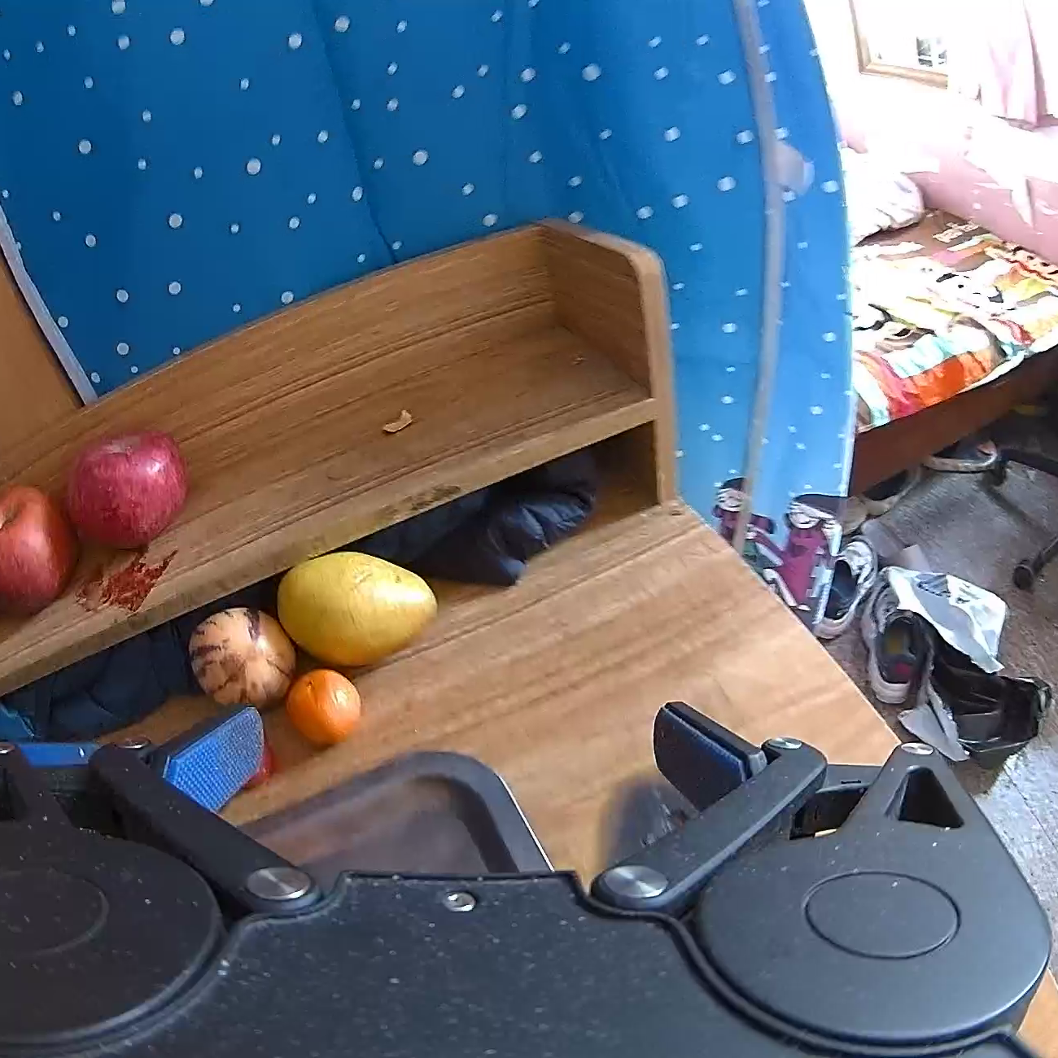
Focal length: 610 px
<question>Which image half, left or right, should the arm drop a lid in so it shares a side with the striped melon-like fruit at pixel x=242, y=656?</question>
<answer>left</answer>
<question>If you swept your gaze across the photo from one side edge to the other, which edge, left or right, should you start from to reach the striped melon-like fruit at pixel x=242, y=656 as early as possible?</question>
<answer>left</answer>
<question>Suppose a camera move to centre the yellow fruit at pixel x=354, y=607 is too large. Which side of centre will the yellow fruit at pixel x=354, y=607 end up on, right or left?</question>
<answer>right</answer>
